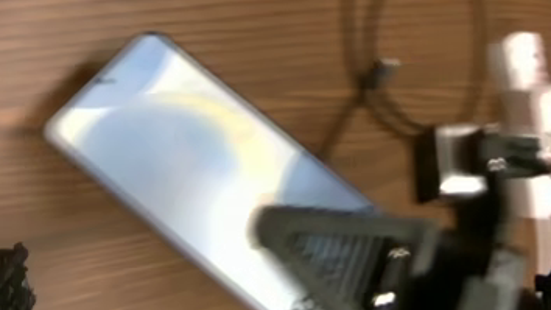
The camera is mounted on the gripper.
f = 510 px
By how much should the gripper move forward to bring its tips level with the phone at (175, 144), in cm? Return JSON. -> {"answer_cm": 13.7}
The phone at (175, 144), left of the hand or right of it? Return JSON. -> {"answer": "left"}
